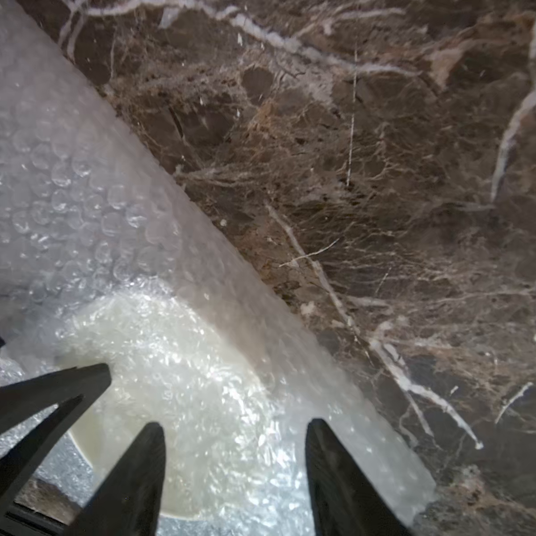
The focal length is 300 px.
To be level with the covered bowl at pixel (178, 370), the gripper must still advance 4.3 cm.
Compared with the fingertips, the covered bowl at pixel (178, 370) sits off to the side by 2.7 cm to the left.
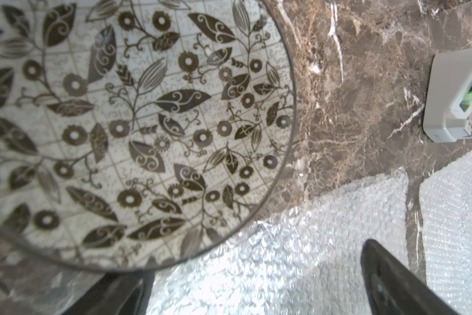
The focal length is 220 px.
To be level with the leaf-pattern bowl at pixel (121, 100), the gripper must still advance 4.6 cm.
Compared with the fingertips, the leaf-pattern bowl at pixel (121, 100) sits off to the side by 7.0 cm to the left.
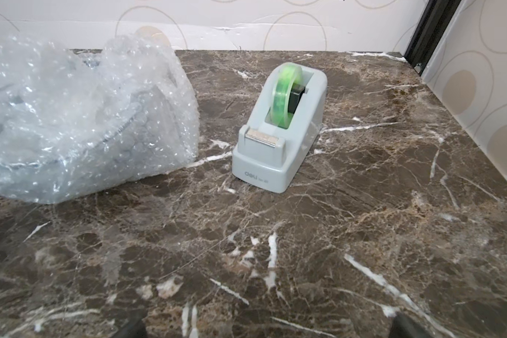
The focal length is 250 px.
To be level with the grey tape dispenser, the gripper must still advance 14.8 cm.
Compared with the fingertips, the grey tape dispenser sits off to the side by 0.8 cm to the right.
